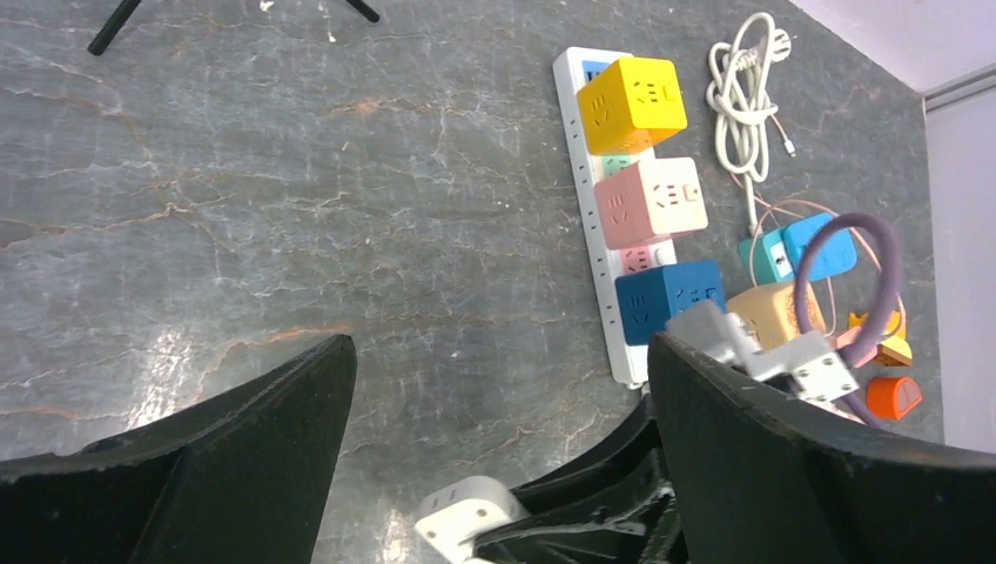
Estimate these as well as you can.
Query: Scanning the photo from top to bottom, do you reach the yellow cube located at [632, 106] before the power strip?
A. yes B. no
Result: A. yes
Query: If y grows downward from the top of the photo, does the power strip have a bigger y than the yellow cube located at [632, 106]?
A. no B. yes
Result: B. yes
